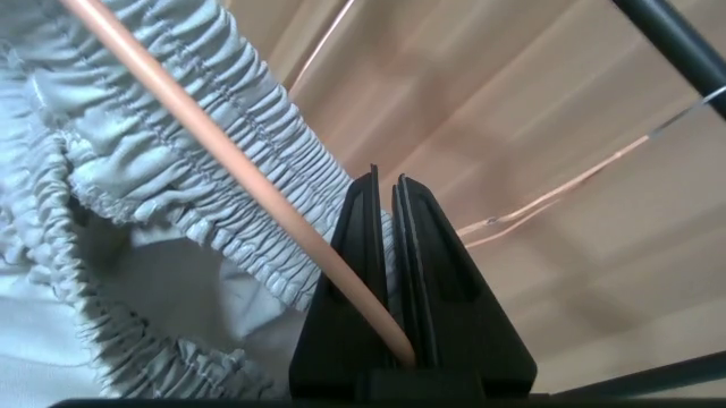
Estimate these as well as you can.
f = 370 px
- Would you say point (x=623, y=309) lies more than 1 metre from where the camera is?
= no
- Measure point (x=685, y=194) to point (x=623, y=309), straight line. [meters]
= 0.24
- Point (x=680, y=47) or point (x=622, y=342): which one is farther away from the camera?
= point (x=622, y=342)
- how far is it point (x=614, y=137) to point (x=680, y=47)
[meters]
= 0.32
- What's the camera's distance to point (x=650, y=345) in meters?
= 0.65
